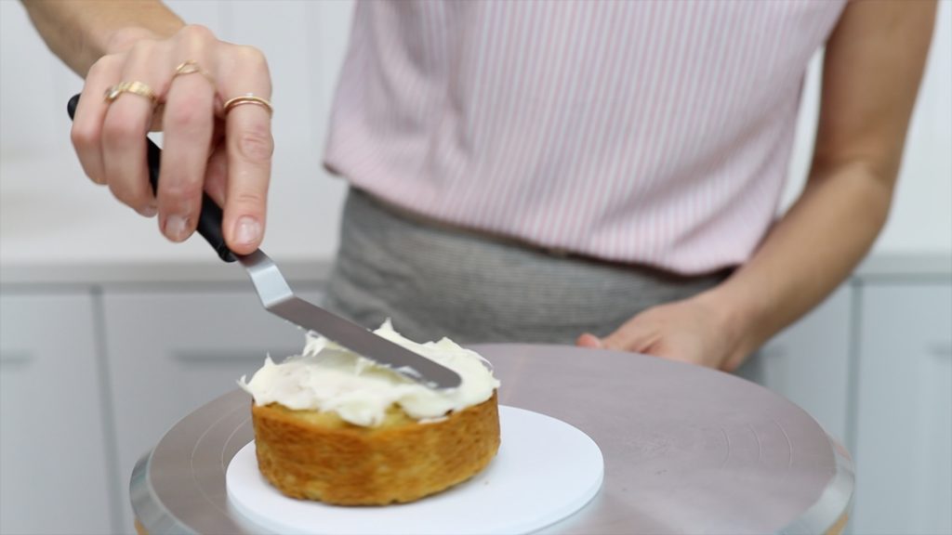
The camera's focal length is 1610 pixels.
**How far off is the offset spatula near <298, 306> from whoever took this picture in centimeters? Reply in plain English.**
Maybe 70.8 centimetres.

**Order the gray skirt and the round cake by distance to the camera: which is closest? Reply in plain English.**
That's the round cake.

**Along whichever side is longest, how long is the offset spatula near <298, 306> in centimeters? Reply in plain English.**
I make the offset spatula near <298, 306> about 20.6 centimetres.

